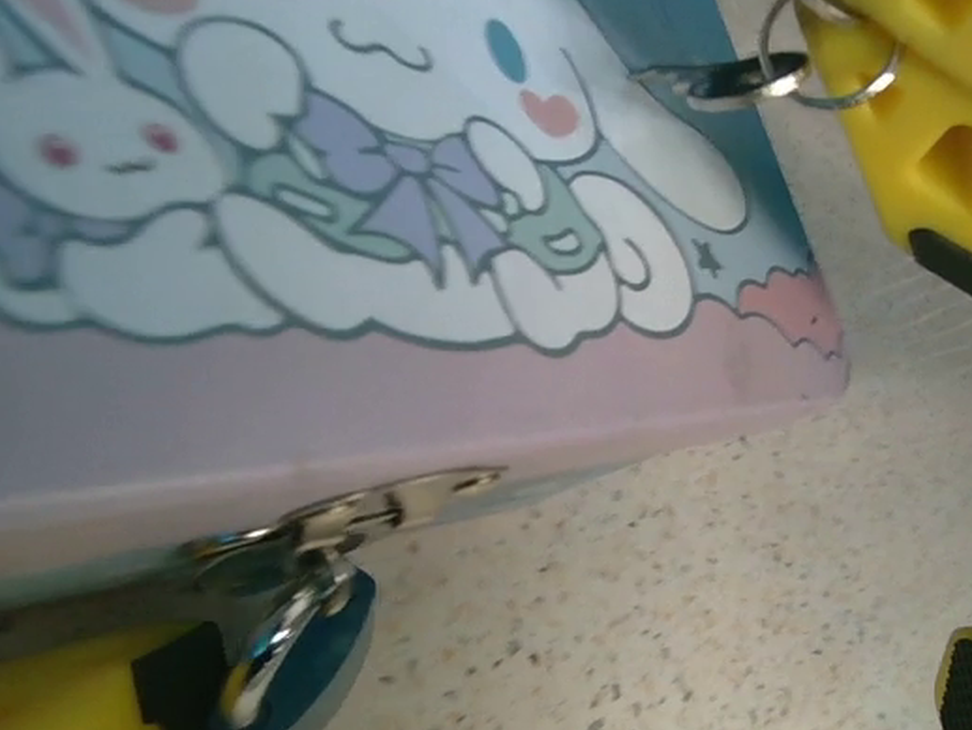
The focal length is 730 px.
Prompt: Treated as a south-up map, would the key at [717, 83] lie to the south of the padlock at [289, 646]?
(A) no
(B) yes
Response: B

Prompt: If a person described the key at [717, 83] as being to the left of the padlock at [289, 646] here, did they make an error?
(A) no
(B) yes
Response: B

Prompt: Would swinging the camera left bring the padlock at [289, 646] closer to the middle of the image?
(A) no
(B) yes
Response: B

